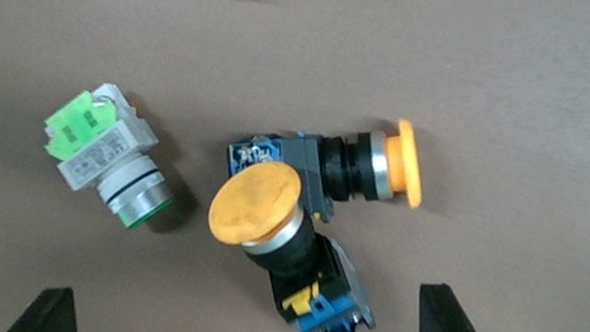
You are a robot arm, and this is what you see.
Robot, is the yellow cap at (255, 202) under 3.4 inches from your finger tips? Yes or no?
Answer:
yes
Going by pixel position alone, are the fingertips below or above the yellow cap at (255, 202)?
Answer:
below
